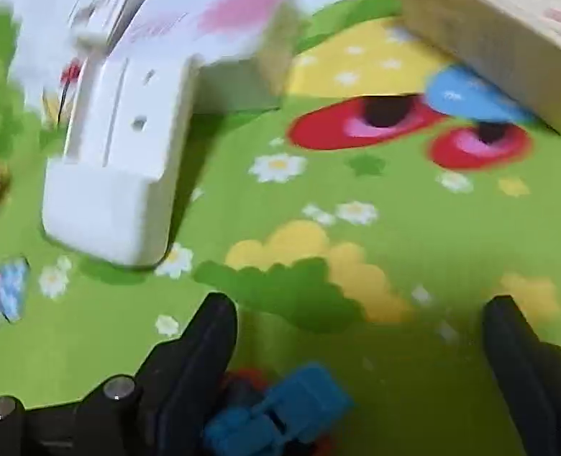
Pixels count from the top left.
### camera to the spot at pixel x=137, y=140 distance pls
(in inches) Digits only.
6.3

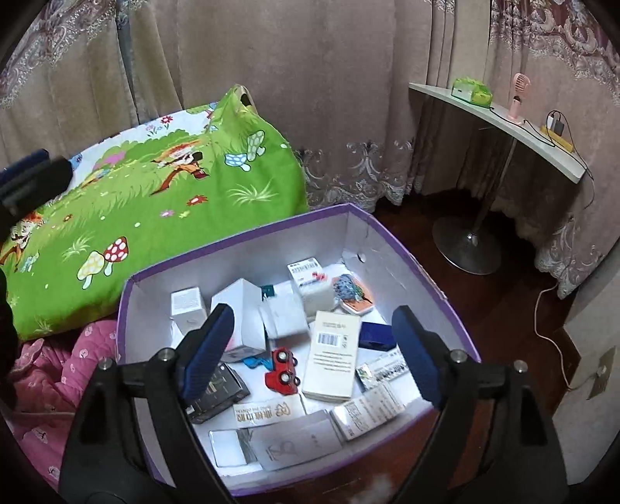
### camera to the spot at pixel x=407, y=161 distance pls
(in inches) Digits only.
38.1

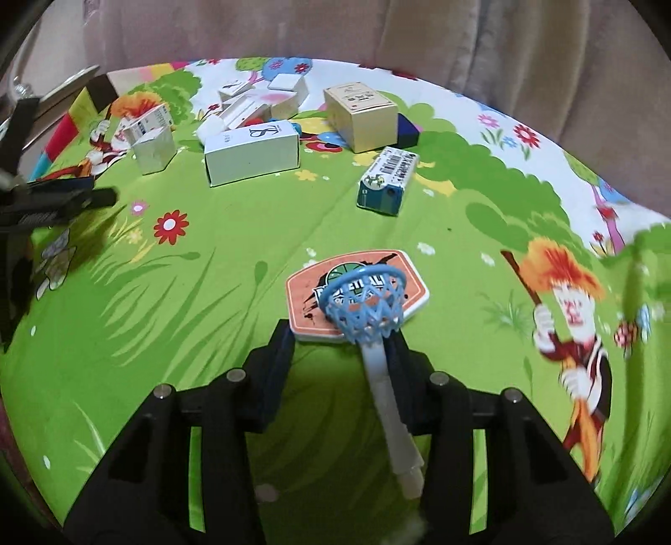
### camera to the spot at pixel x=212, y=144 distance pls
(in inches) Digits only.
7.3

